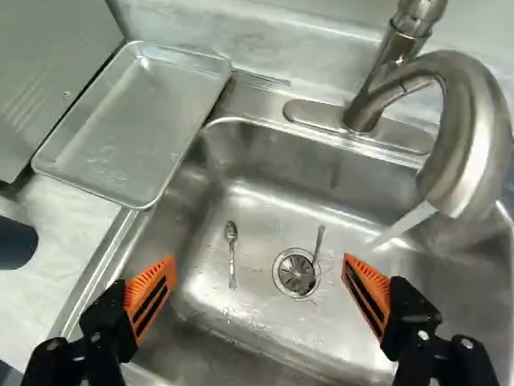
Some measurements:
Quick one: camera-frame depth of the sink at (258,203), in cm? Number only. 54.4
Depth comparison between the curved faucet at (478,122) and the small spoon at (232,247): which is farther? small spoon
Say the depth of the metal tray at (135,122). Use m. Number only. 0.386
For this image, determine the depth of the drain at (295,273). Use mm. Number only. 507
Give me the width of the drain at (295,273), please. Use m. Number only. 0.102
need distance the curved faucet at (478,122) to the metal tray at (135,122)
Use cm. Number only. 45.9
